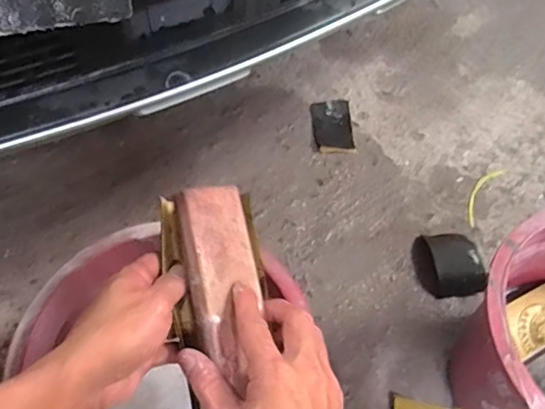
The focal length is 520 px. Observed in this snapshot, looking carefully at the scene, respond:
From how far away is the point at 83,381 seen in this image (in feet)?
1.019

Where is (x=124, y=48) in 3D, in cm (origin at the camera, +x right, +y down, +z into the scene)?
(-13.8, -14.5, 47.9)

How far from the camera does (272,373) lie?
1.065ft

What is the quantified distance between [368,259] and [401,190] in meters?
0.153

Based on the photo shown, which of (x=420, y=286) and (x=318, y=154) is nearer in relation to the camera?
(x=420, y=286)

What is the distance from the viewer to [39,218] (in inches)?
31.41

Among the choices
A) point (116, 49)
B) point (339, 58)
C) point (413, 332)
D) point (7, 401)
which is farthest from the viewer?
point (339, 58)

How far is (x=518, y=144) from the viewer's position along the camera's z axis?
3.091 feet

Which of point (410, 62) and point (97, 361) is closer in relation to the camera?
point (97, 361)

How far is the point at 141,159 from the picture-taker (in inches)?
34.46

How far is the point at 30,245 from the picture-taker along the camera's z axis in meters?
0.775

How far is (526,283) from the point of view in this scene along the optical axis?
663 millimetres

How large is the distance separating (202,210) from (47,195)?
52.2cm

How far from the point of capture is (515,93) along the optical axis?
1.017 metres

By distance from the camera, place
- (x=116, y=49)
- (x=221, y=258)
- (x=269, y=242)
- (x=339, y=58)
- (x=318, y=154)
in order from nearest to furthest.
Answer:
(x=221, y=258) < (x=116, y=49) < (x=269, y=242) < (x=318, y=154) < (x=339, y=58)

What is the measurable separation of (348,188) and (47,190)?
488 millimetres

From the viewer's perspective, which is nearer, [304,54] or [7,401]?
[7,401]

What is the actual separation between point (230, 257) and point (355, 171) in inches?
20.82

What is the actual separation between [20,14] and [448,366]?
25.15 inches

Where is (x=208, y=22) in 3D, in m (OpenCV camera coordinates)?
(-0.064, -0.181, 0.514)

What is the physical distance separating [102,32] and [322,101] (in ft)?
1.913

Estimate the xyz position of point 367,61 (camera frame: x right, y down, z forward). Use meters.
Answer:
(0.194, -0.291, 1.051)

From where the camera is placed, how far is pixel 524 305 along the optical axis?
2.104 feet
